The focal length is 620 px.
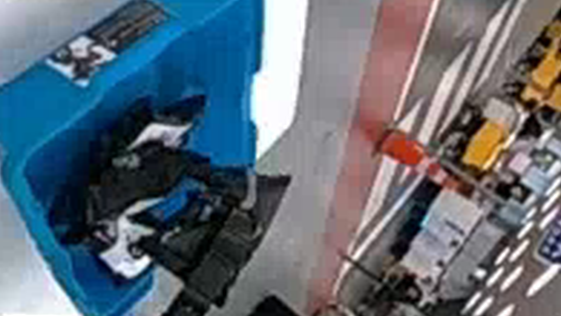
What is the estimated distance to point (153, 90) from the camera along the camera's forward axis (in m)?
0.584

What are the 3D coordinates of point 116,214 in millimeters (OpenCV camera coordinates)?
(-141, 49, 549)

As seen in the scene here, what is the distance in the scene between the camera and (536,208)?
10531mm

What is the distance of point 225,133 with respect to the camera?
2.120 ft

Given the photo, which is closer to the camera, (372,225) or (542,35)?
(372,225)

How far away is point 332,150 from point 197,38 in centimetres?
386.3

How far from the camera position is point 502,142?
8926mm

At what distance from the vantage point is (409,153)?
528.4cm

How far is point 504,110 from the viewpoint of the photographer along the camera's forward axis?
915.5 cm

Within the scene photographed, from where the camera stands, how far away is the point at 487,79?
8.368m

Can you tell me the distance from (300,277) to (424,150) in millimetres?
1719

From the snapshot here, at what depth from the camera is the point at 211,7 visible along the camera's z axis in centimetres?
45.1

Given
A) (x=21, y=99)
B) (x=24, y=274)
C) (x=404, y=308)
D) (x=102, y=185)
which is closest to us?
(x=21, y=99)

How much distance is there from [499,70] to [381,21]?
5731mm

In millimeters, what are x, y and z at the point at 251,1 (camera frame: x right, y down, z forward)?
(-22, -124, 492)

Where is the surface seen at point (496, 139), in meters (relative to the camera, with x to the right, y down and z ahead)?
(3.112, -0.272, 8.807)

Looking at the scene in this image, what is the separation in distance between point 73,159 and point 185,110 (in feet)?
0.337

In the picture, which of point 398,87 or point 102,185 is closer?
point 102,185

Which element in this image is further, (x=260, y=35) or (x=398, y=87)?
(x=398, y=87)

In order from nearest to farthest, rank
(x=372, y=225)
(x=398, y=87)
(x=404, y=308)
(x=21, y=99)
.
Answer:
(x=21, y=99) → (x=398, y=87) → (x=372, y=225) → (x=404, y=308)

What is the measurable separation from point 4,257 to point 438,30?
4.546 m

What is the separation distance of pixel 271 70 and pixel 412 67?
4.173 metres

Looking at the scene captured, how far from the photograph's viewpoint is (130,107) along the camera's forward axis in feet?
1.863
